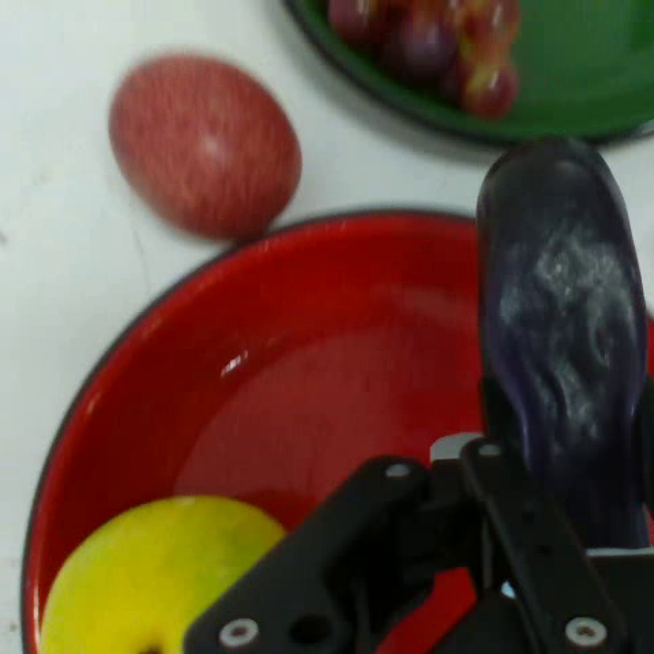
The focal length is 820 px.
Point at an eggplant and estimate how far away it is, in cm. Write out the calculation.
Position in the image: (566, 315)
Opposite edges: (560, 140), (565, 497)
Size in pixels = √((565 − 560)² + (497 − 140)²) = 357 px
Real size ≈ 8.1 cm
Distance = focal length × real size ÷ size in pixels = 820 × 8.1 ÷ 357 = 18.6 cm
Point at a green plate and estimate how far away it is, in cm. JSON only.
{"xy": [612, 68], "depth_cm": 30.6}
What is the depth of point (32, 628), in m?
0.271
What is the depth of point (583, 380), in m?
0.175
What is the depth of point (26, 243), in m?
0.311
